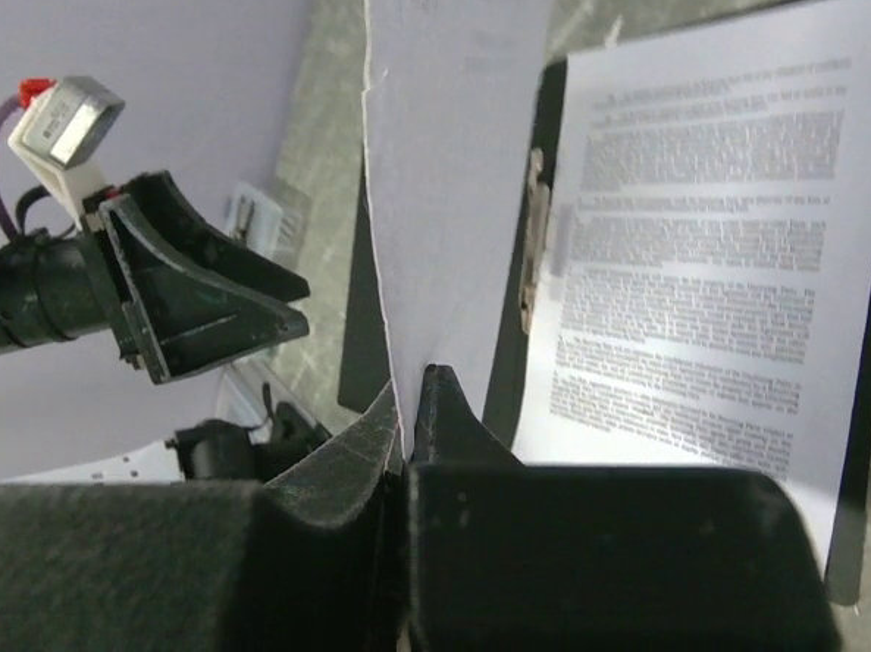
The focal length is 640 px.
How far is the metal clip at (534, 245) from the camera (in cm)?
46.6
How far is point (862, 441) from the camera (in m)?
0.298
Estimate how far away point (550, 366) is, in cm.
44.9
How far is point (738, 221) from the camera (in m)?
0.353
